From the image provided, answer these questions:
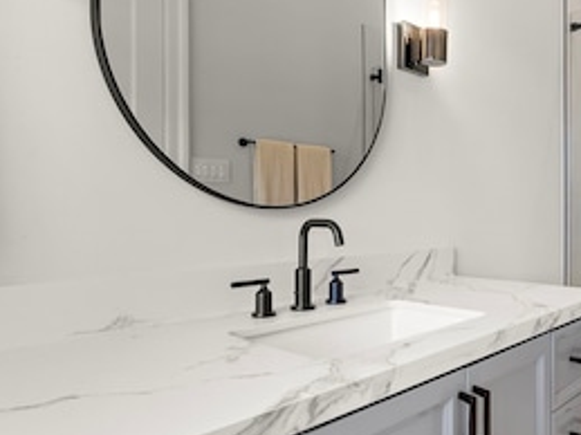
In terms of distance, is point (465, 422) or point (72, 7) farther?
point (72, 7)

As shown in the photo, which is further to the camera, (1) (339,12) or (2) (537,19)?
(2) (537,19)

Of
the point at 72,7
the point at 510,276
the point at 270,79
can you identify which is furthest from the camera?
the point at 510,276

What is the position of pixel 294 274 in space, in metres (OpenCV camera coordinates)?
(0.03, 0.13, 1.41)

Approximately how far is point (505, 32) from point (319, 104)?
3.56ft

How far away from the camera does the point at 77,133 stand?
1.18 metres

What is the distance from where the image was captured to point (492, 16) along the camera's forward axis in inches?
82.3

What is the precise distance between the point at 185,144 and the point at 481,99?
1190 mm

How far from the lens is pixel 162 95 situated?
1.26 metres

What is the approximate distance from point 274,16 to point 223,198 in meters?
0.47

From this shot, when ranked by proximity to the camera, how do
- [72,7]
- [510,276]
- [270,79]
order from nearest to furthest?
[72,7], [270,79], [510,276]

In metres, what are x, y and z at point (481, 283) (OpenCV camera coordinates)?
(0.59, 0.20, 1.68)

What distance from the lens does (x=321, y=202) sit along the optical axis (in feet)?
4.99

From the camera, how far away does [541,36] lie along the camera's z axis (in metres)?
2.35

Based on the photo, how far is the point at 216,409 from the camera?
73cm

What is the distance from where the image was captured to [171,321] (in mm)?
1253

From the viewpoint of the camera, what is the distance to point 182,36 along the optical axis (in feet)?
4.24

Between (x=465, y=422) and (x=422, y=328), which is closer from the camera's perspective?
(x=465, y=422)

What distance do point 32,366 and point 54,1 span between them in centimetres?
62

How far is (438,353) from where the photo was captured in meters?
0.91

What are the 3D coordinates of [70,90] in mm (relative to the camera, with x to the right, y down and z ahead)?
(-364, -228, 1170)

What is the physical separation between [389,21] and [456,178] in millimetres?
560

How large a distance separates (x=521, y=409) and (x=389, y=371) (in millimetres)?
468
